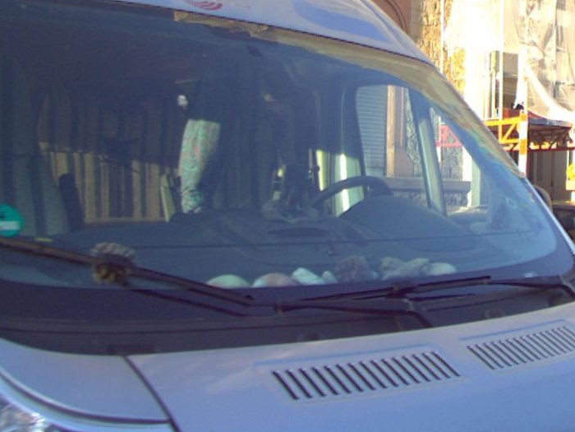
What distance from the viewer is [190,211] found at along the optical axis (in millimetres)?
1820

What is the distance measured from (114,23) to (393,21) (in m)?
1.33

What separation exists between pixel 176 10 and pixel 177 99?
0.33 meters

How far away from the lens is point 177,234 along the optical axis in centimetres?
166

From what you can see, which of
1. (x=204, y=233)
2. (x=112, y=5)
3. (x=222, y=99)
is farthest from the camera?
(x=222, y=99)

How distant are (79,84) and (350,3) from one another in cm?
181

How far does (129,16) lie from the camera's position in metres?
2.23

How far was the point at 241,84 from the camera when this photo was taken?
10.4 ft

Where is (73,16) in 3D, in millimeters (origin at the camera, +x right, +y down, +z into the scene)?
(-529, -480, 2108)

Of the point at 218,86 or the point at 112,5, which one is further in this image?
the point at 218,86

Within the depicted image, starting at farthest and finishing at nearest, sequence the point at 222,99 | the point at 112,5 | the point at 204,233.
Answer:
the point at 222,99 > the point at 112,5 > the point at 204,233

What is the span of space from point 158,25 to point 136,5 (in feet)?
0.26

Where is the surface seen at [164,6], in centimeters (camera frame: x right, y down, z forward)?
(-32, -53, 220)

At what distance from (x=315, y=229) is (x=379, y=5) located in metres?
1.22

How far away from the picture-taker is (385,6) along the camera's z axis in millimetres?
2982

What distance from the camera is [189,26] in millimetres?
2225

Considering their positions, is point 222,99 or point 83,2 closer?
point 83,2

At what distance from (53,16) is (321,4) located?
86 centimetres

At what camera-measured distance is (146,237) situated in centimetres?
163

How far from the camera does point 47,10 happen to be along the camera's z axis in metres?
2.00

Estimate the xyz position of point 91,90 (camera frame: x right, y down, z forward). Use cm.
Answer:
(-99, -62, 429)

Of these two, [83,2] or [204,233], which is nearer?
[204,233]

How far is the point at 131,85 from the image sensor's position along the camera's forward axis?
4313mm
